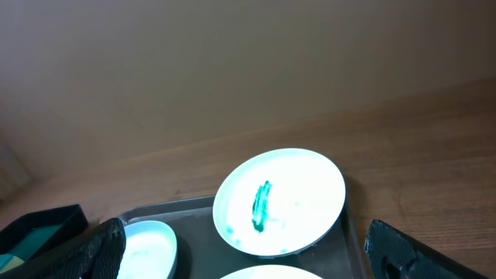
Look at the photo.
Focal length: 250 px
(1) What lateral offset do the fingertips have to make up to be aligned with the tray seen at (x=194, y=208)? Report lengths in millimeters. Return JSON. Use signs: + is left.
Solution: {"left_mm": 90}
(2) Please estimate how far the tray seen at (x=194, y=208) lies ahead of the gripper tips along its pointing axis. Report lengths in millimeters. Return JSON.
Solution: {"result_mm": 268}
